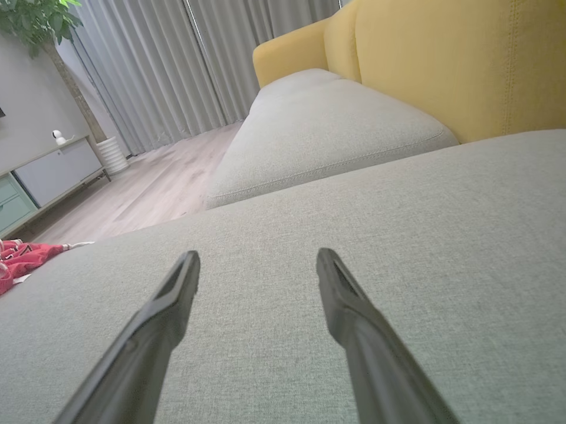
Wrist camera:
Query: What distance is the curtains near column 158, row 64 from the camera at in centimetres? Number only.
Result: 343.7
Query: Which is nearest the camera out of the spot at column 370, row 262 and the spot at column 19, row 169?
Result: spot at column 370, row 262
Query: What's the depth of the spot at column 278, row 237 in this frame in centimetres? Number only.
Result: 31.7
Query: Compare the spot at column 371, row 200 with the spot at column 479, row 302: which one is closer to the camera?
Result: spot at column 479, row 302
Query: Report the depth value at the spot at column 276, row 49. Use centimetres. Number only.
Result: 261.9
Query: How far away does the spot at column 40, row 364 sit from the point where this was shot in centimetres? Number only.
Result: 24.1
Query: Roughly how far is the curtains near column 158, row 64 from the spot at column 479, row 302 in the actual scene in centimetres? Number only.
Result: 404.7
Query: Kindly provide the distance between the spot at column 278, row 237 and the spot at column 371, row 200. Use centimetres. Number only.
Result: 11.3
